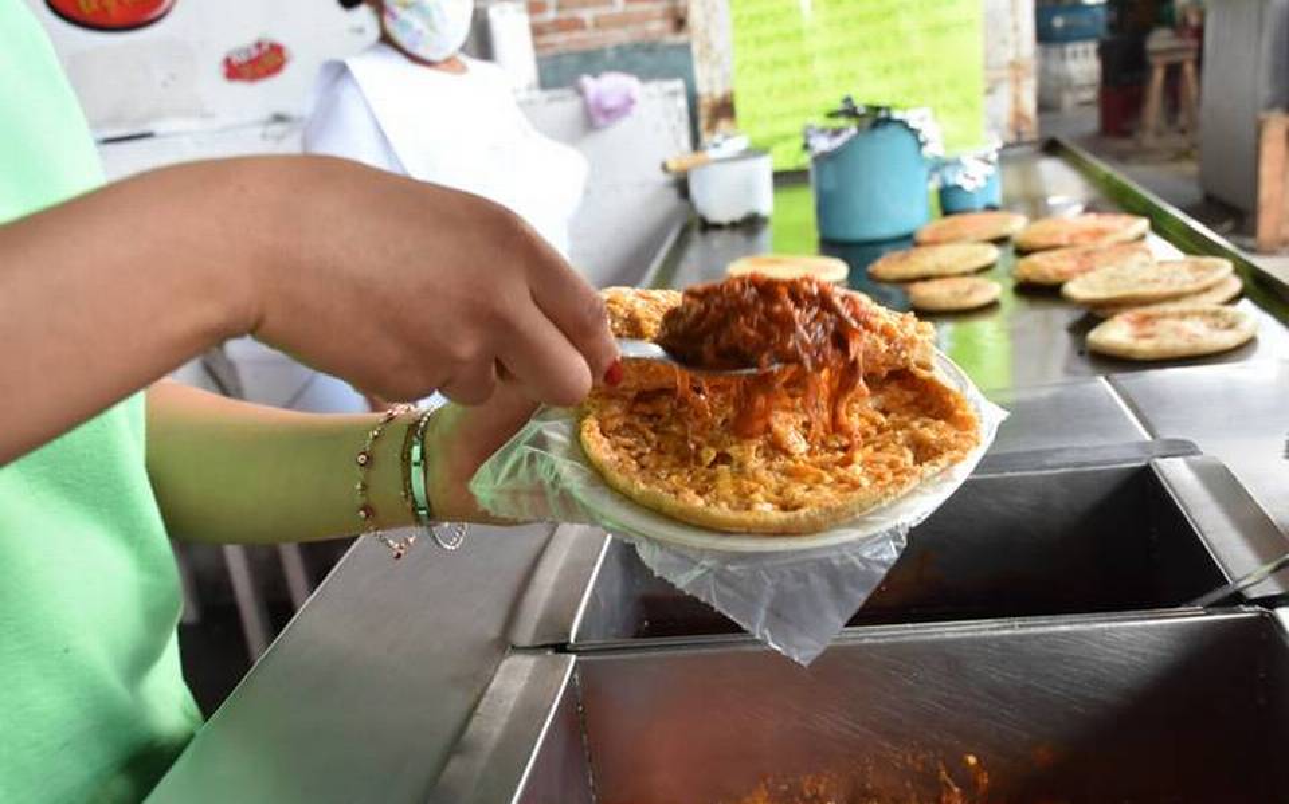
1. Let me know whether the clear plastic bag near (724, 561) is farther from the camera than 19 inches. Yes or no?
yes
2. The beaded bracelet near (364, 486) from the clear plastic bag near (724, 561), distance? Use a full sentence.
Taking depth into account, the beaded bracelet near (364, 486) and the clear plastic bag near (724, 561) are 8.7 inches apart.
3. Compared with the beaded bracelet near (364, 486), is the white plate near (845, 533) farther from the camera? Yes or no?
no
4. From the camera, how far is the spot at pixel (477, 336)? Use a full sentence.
By my estimate, the spot at pixel (477, 336) is 22.8 inches from the camera.
